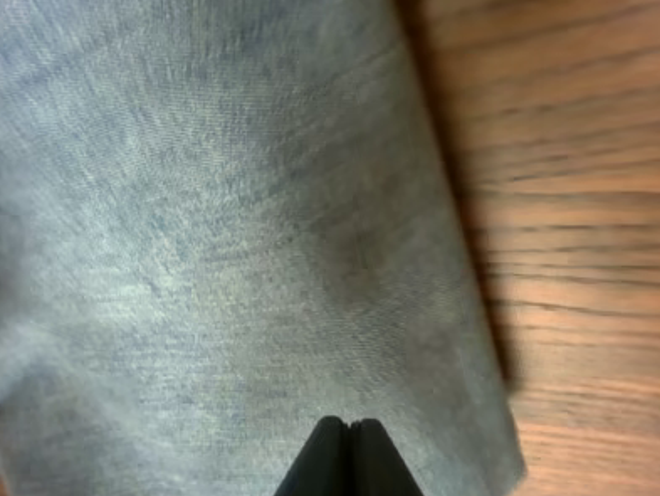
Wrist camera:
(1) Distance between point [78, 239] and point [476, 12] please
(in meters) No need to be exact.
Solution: About 0.13m, straight-line.
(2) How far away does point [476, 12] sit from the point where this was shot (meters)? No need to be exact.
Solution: The camera is 0.12m from point [476, 12].
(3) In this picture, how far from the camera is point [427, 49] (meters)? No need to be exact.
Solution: Roughly 0.13m.
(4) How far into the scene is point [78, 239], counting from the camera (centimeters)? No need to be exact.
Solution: The depth is 17cm.
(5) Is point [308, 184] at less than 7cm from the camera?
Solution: No
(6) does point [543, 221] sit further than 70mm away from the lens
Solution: Yes
